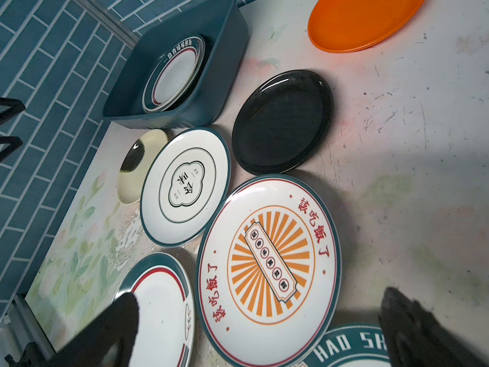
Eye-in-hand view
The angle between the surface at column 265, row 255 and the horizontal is 4 deg.
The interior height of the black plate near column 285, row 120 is 1.4 cm.
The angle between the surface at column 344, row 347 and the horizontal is 17 deg.
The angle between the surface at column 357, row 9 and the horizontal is 4 deg.
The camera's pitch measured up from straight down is 42 deg.
